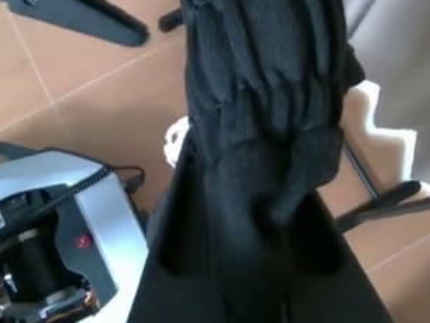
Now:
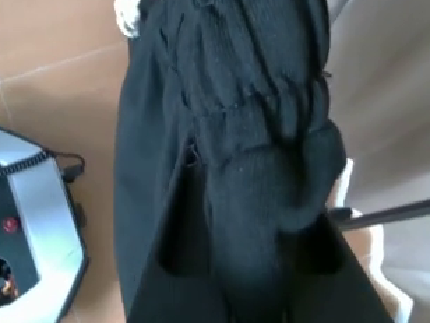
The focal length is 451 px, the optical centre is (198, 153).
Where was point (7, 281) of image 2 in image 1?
[88, 292]
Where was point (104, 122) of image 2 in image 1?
[156, 127]
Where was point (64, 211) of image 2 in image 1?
[131, 222]
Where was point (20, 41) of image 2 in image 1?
[66, 59]
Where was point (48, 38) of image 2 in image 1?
[92, 52]
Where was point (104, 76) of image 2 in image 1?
[150, 81]
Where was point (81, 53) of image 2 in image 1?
[126, 62]
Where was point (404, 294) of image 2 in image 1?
out of view
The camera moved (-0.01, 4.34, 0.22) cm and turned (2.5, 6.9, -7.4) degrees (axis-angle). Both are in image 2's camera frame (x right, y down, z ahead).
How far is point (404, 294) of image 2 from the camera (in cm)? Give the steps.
Same point in image 1: out of view, so can't triangulate
Depth ≈ 128.4 cm
